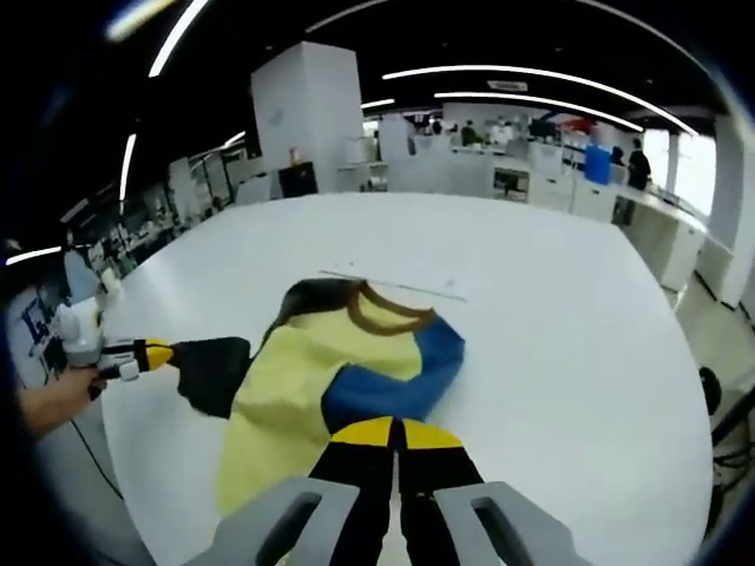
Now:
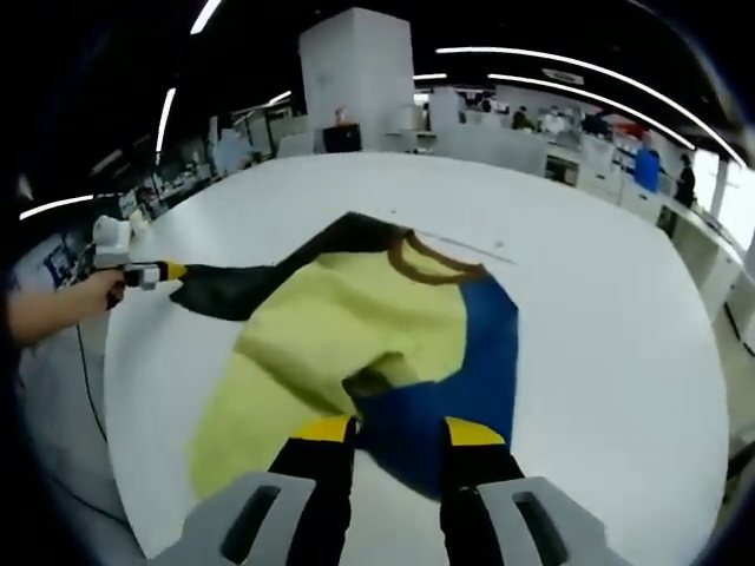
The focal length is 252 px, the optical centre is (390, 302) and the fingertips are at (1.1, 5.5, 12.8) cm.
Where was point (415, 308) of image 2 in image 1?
[377, 356]
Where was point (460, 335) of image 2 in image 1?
[417, 375]
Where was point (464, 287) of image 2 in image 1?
[417, 333]
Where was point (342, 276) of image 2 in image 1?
[311, 335]
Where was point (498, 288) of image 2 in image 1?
[448, 329]
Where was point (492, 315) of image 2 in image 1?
[444, 354]
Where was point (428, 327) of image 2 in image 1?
[389, 371]
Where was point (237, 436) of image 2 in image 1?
[252, 486]
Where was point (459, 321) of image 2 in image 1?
[415, 364]
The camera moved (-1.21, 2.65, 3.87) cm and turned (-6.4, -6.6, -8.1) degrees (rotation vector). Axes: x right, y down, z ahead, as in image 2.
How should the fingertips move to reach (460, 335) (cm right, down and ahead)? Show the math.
In image 1: (417, 375)
Lens distortion: too large to triangulate
Estimated depth ≈ 21.0 cm
Right of the camera ≈ 6.0 cm
Down from the camera ≈ 2.8 cm
Offset = (right, down, depth) − fingertips = (6.0, 2.8, 21.0) − (1.1, 5.5, 12.8) = (4.9, -2.7, 8.2) cm
Between the fingers? no
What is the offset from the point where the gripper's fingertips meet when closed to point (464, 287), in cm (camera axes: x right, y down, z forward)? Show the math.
In image 1: (417, 333)
Lens distortion: small
With the camera's turn undone = (417, 333) rotated by (6.4, 6.6, 8.1) degrees = (444, 311)
Shift in y = 311 − 287 = 24 px
Pixels from centre = 311 − 302 = 9 px
Depth = (focal length × move down − pixels from centre × move ahead) ÷ shift = (252 × 2.65 − 9 × 3.87) ÷ 24 = (667.8 − 34.83) ÷ 24 = 632.97 ÷ 24 = 26.4 cm
Right of the camera ≈ 8.0 cm
Down from the camera ≈ -1.7 cm
Offset = (right, down, depth) − fingertips = (8.0, -1.7, 26.4) − (1.1, 5.5, 12.8) = (6.9, -7.2, 13.6) cm
Between the fingers? no
